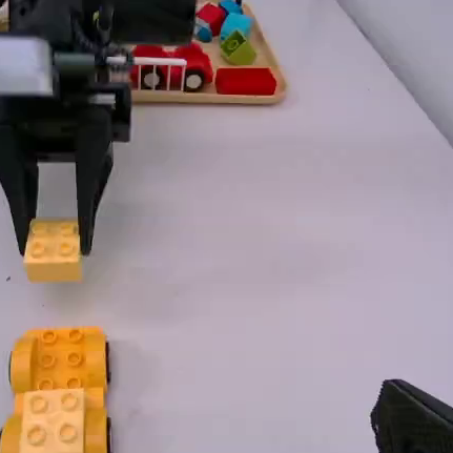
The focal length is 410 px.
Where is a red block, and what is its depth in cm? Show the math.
Location: (247, 83)
Endpoints: (215, 81), (276, 81)
Apparent size = 276 - 215 = 61 px
Actual size: about 7.0 cm
Distance from the camera = focal length * actual size / apparent size = 410 * 7.0 / 61 = 47.0 cm
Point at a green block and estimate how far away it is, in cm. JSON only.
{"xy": [239, 48], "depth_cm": 50.9}
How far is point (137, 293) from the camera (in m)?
0.31
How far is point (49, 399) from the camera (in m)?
0.22
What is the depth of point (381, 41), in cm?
62.4
